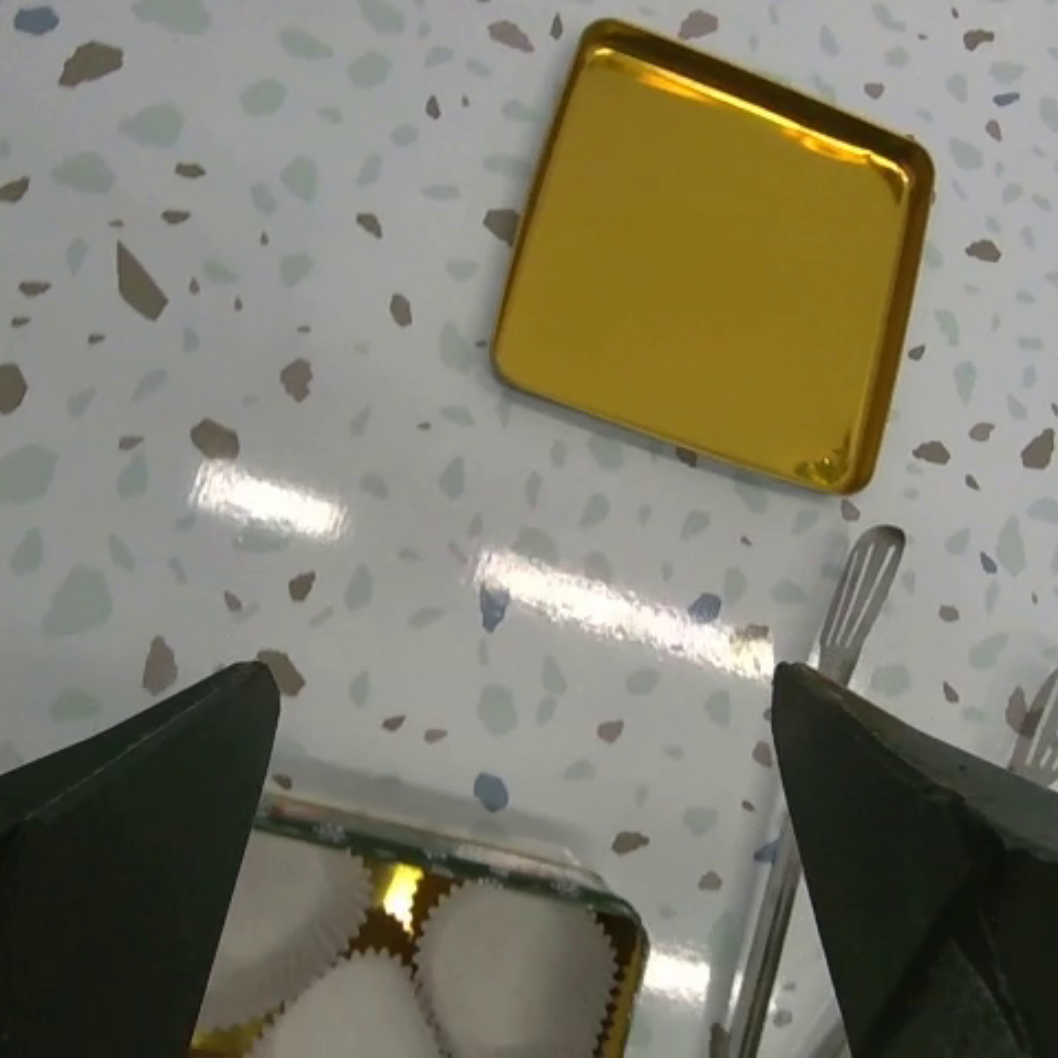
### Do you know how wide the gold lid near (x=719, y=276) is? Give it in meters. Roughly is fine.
Looks like 0.18 meters.

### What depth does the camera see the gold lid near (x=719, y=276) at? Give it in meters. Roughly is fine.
0.38 meters.

